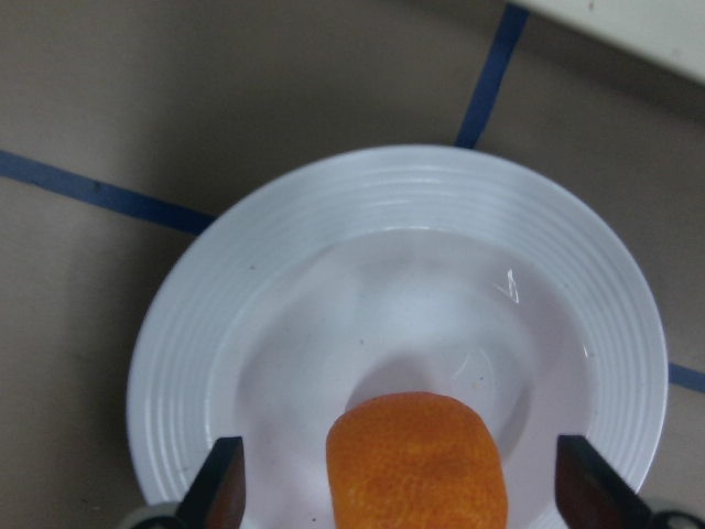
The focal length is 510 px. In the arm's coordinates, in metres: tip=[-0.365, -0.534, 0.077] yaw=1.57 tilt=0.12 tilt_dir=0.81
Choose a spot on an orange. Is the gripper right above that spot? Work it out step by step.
Orange: at (420, 463)
Going straight down, the gripper lands at: (380, 400)
Gap right in the image ≈ 0.011 m
Gap up in the image ≈ -0.015 m
Image right, in the arm's axes = (cos(yaw), sin(yaw)) = (cos(1.57), sin(1.57)) = (0.001, 1.000)
Image up, in the arm's axes = (-sin(yaw), cos(yaw)) = (-1.000, 0.001)
Move = gap right × image right + gap up × image up = 0.011 × (0.001, 1.000) + (-0.015) × (-1.000, 0.001) = (0.015, 0.011) m
New position = tip + move = (-0.365, -0.534) + (0.015, 0.011) = (-0.350, -0.523) m
Distance to move = √(0.015² + 0.011²) = 0.019 m
Lined up (within 0.02 m)? 0.019 < 0.02, so yes
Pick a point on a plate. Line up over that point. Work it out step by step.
Plate: at (386, 177)
Going straight down, the gripper lands at: (380, 400)
Gap right in the image ≈ 0.005 m
Gap up in the image ≈ 0.083 m
Image right, in the arm's axes = (cos(yaw), sin(yaw)) = (cos(1.57), sin(1.57)) = (0.001, 1.000)
Image up, in the arm's axes = (-sin(yaw), cos(yaw)) = (-1.000, 0.001)
Move = gap right × image right + gap up × image up = 0.005 × (0.001, 1.000) + 0.083 × (-1.000, 0.001) = (-0.083, 0.005) m
New position = tip + move = (-0.365, -0.534) + (-0.083, 0.005) = (-0.448, -0.529) m
Distance to move = √((-0.083)² + 0.005²) = 0.083 m
Lined up already (within 0.02 m)? 0.083 ≥ 0.02, so no
